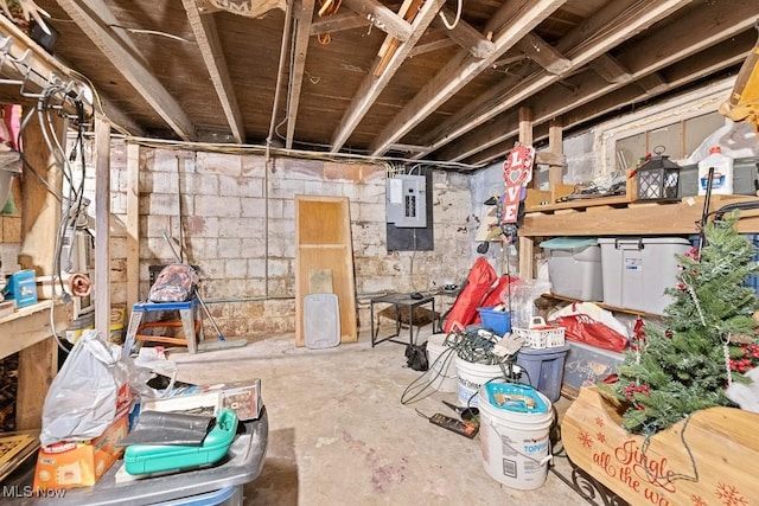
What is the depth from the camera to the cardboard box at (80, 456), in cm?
92.7
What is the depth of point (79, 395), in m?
1.004
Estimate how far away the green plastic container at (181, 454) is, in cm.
93.9
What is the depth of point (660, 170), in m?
1.736
